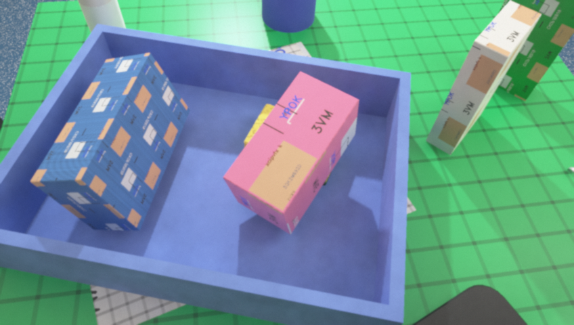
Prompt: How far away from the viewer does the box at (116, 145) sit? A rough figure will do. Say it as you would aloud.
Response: forty-two centimetres

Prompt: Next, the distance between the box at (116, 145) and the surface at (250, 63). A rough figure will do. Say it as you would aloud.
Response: twenty centimetres

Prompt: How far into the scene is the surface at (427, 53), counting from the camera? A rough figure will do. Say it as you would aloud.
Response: sixty-six centimetres

